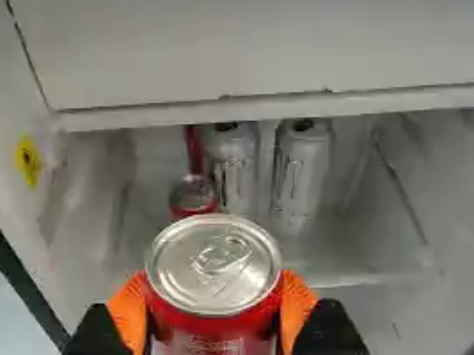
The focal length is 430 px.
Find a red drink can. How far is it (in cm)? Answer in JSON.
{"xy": [194, 194], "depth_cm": 45.5}
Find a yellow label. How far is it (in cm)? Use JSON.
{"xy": [29, 164], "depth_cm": 28.9}
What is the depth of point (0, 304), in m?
0.958
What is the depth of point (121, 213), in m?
0.557
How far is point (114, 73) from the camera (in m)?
0.277
